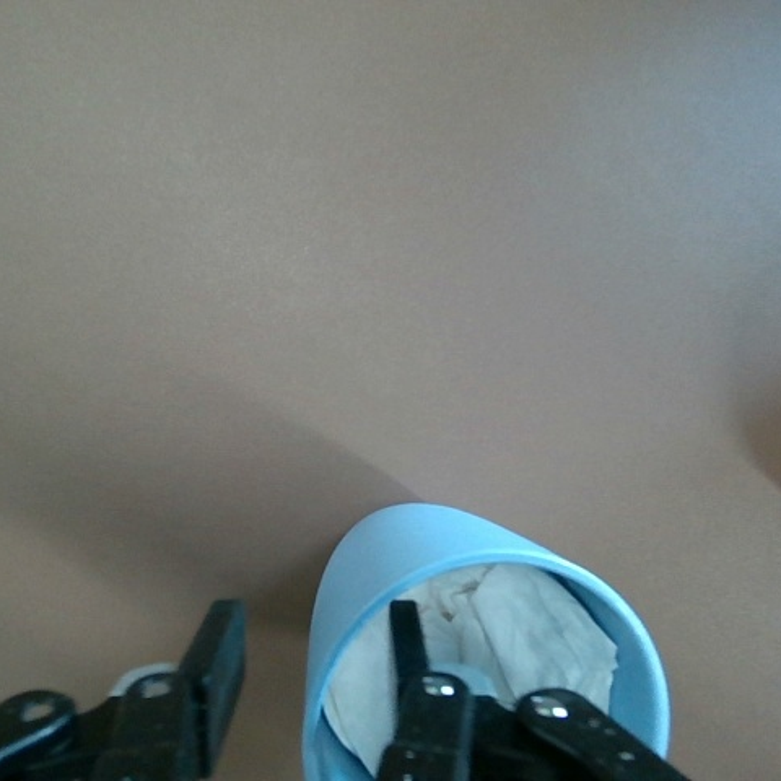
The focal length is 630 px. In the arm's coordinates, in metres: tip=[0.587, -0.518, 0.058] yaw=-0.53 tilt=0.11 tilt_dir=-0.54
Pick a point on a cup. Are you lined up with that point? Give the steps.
Cup: at (401, 545)
Going straight down, the gripper lands at: (313, 635)
Offset right in the picture ~ 0.024 m
Offset up in the picture ~ 0.023 m
Picture right, in the arm's axes = (cos(yaw), sin(yaw)) = (cos(-0.53), sin(-0.53)) = (0.863, -0.506)
Picture up, in the arm's axes = (-sin(yaw), cos(yaw)) = (0.506, 0.863)
Move = offset right * picture right + offset up * picture up = 0.024 * (0.863, -0.506) + 0.023 * (0.506, 0.863) = (0.032, 0.008) m
Goal = tip + move = (0.587, -0.518) + (0.032, 0.008) = (0.619, -0.510) m
Distance to move = sqrt(0.032**2 + 0.008**2) = 0.033 m
Lined up (within 0.02 m)? 0.033 >= 0.02, so no
